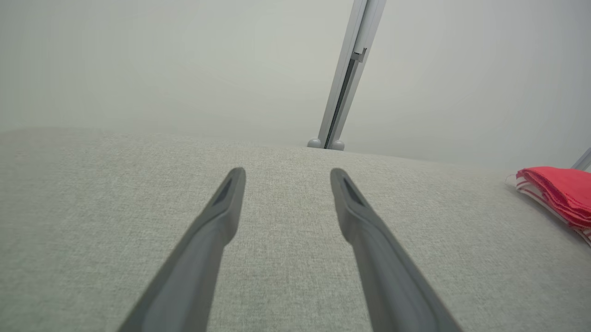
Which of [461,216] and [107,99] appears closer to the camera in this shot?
[461,216]

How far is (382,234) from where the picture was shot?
0.070m

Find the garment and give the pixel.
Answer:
(559, 189)

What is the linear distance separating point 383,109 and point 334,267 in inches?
22.71

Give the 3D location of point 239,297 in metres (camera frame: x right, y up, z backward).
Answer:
(-0.039, -0.097, -0.150)

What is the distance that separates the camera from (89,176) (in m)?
0.228

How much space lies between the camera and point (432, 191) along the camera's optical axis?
306 millimetres

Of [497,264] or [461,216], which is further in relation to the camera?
[461,216]

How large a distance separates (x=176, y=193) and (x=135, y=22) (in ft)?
1.509

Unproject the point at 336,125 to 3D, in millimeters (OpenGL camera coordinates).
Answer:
(121, 91, -684)

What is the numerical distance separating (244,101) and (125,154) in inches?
14.02

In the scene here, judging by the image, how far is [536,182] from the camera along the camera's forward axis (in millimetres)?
325

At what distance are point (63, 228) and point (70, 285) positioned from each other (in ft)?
0.189

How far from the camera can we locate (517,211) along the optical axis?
0.301m

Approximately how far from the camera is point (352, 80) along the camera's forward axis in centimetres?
60.9

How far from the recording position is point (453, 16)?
21.47 inches

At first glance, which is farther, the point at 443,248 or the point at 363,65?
the point at 363,65

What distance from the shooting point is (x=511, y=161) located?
2.678 feet
